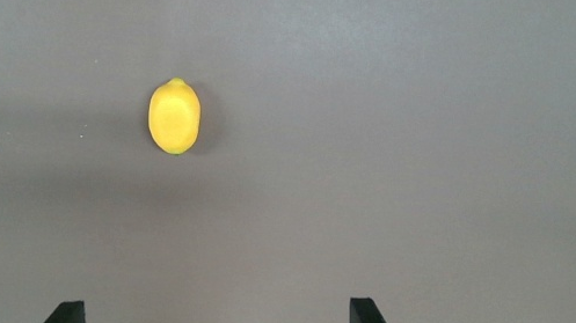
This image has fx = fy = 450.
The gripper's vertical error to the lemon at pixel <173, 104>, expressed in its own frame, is 6.4cm up.
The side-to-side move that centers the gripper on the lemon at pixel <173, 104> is 7.0cm to the left.
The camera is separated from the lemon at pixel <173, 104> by 51.2cm.
